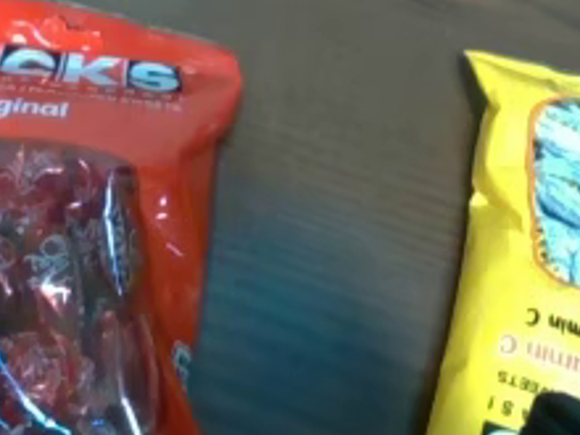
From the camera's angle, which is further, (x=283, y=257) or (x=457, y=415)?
(x=283, y=257)

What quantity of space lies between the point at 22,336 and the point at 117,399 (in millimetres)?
23

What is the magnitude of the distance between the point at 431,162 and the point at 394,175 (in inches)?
0.57

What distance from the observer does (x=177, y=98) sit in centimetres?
22.5

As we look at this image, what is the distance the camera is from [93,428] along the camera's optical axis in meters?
0.17

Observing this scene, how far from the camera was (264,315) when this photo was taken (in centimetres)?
22.7

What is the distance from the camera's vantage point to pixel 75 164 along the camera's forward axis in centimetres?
19.0

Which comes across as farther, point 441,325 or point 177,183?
point 441,325

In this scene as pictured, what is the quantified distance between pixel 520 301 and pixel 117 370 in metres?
0.10

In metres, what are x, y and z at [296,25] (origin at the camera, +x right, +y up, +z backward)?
(0.001, 0.064, -0.285)

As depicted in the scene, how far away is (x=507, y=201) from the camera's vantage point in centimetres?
24.5

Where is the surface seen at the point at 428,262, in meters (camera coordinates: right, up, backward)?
(0.036, -0.012, -0.251)

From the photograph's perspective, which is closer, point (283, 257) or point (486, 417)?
point (486, 417)

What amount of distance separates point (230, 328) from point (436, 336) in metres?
0.06

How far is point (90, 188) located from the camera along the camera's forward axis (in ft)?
0.61

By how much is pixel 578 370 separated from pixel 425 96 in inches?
3.98

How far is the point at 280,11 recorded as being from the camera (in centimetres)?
28.6

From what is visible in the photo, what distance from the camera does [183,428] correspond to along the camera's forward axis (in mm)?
179

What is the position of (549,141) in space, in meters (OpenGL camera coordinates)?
(0.071, 0.022, -0.257)

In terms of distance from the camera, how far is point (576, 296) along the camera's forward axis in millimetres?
228

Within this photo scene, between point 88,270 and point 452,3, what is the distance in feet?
0.61
